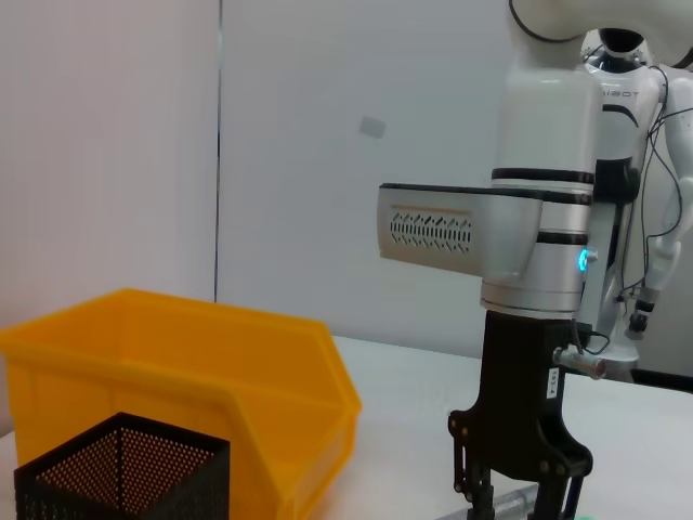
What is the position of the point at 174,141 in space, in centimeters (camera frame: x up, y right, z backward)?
(13.6, -18.4, -74.2)

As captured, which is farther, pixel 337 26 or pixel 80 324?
pixel 337 26

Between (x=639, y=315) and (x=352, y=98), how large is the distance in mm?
1785

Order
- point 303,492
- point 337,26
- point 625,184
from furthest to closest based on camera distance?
point 625,184, point 337,26, point 303,492

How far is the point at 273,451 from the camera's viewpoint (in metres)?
0.519

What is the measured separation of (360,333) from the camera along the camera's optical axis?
2.754 ft

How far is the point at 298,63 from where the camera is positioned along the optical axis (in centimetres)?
78.9

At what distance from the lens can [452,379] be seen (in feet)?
2.357

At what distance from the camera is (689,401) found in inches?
27.37

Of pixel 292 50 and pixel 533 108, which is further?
pixel 292 50

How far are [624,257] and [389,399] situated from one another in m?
1.956

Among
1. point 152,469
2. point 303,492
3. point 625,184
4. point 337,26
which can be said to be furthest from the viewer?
point 625,184

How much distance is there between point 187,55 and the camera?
2.448ft

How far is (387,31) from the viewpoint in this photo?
75.6 centimetres

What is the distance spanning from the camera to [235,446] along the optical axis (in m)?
0.381

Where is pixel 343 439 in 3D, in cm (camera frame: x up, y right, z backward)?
(-12.7, 0.3, -47.5)

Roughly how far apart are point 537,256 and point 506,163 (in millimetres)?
56

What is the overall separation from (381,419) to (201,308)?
0.206 meters

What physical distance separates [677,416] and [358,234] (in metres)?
0.395

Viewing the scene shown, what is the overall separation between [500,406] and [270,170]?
52.0 cm

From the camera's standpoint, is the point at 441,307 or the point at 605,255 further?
the point at 605,255

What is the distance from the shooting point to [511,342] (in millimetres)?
371

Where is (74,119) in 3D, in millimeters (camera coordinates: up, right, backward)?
(127, -234, -588)
